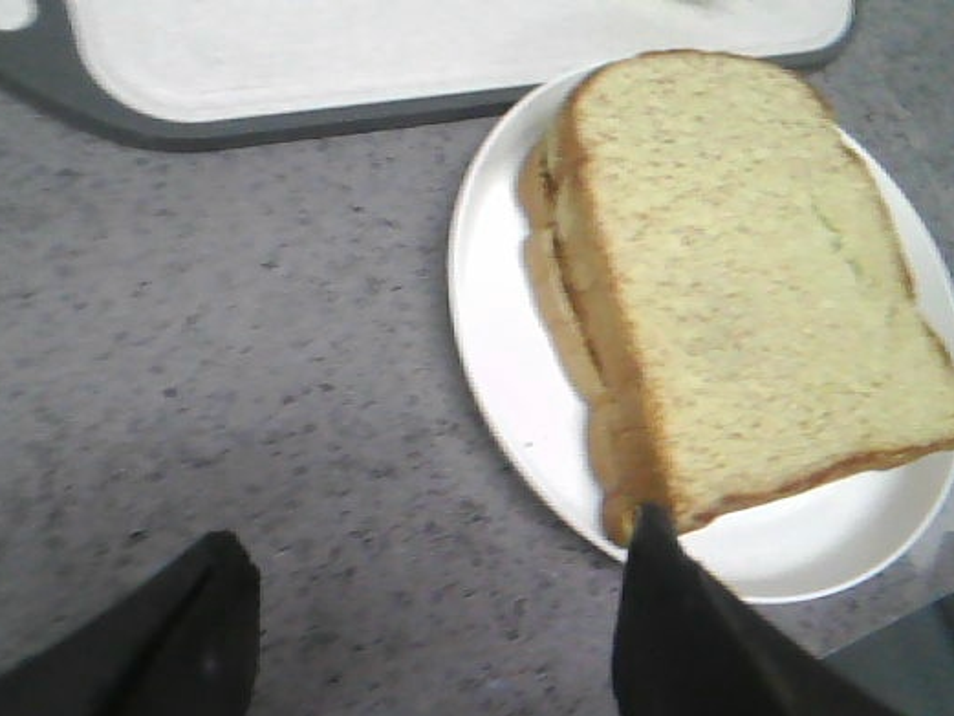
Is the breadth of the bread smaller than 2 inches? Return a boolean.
False

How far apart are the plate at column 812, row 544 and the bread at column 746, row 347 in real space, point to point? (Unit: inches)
Approx. 2.7 inches

